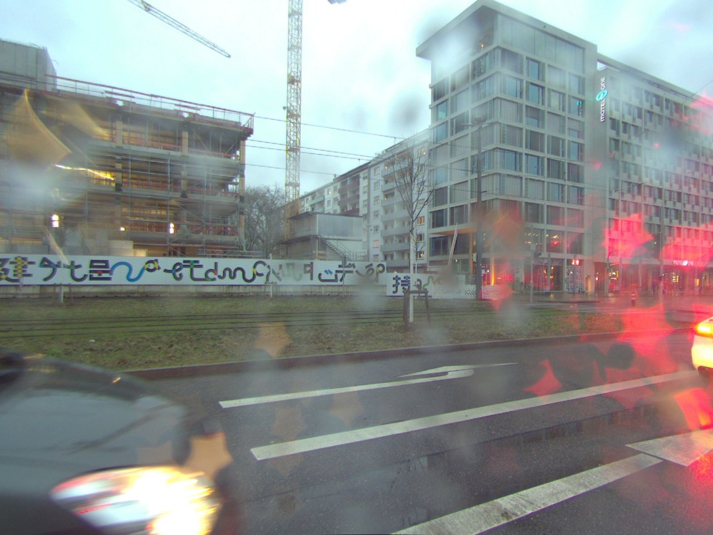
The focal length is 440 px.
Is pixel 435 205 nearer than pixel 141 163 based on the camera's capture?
No

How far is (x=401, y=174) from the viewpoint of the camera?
465 inches

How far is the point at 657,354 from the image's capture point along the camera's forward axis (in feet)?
18.7

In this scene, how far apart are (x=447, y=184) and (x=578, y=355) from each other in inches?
2237

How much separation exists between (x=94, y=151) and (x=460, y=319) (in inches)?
1582

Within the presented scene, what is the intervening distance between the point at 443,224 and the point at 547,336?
180 ft

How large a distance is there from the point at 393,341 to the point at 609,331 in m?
6.08

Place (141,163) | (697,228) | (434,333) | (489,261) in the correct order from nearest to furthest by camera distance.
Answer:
(434,333) < (141,163) < (489,261) < (697,228)

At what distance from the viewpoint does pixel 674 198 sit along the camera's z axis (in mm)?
70310

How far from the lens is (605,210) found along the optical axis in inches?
2423

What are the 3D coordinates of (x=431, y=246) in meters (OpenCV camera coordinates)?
(12.66, -3.40, 73.19)

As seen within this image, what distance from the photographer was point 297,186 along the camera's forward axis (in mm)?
66787

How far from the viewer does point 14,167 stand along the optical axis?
36841 mm

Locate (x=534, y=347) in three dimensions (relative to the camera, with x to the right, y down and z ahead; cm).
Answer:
(366, 158, 886)

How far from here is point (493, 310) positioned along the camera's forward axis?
711 inches

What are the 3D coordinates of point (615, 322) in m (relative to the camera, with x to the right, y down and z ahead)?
(7.55, 1.53, 12.42)

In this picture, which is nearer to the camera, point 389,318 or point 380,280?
point 389,318

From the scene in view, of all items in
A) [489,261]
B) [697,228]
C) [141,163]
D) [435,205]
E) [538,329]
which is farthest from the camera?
[697,228]

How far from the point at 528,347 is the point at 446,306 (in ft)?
39.6

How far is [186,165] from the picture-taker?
42083mm

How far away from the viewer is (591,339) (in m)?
9.94

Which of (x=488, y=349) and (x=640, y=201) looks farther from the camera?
(x=640, y=201)

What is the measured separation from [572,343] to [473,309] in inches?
372
